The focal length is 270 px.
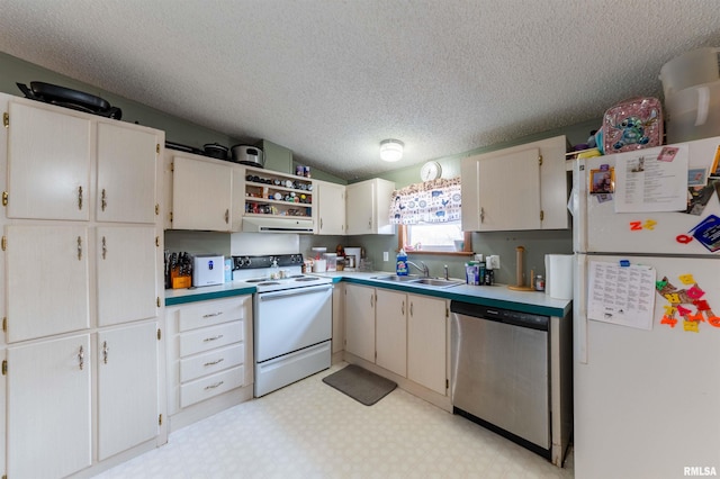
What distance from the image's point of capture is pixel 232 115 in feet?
7.95

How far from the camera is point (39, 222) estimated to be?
1.44 meters

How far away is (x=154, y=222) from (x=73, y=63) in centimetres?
120

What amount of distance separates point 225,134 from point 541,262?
325 centimetres

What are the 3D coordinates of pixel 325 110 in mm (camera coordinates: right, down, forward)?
(-298, -1120, 2318)

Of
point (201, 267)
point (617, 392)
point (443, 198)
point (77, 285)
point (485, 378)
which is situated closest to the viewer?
point (617, 392)

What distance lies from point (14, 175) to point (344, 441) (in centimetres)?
242

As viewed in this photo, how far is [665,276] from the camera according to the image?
3.89 ft

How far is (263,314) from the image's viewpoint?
2.33m

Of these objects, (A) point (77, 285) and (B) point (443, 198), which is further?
(B) point (443, 198)

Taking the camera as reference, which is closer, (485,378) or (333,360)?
(485,378)

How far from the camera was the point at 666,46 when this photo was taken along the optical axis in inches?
54.9

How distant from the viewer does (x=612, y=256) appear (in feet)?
4.28

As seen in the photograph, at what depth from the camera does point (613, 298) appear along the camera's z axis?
4.23 feet

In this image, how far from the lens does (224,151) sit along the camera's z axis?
2.51 meters

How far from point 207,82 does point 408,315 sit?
2.46 meters

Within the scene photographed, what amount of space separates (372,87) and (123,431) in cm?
280

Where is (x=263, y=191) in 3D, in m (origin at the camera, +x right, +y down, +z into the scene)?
(-1.03, -0.51, 2.85)

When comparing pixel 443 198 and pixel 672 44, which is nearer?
pixel 672 44

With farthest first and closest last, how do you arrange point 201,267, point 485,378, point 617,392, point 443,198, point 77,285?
point 443,198, point 201,267, point 485,378, point 77,285, point 617,392

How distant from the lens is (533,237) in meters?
2.30

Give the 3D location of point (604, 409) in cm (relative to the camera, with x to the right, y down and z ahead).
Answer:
(121, 84, 131)

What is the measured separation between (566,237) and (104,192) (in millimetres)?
3269
